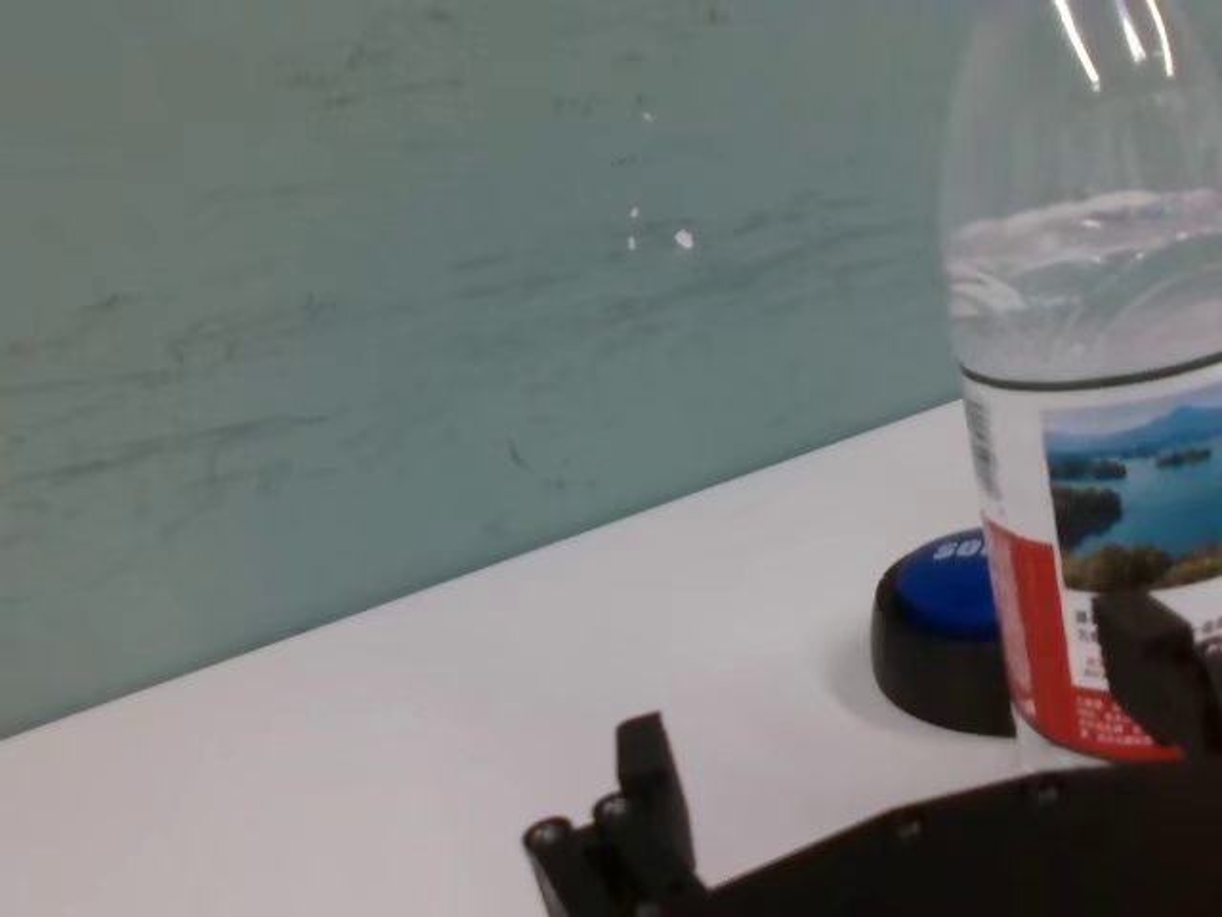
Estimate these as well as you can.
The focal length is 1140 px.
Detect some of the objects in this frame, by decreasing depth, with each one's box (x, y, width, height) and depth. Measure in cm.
1. blue and black button: [871, 529, 143, 207], 33.8 cm
2. clear plastic water bottle: [941, 0, 281, 766], 22.6 cm

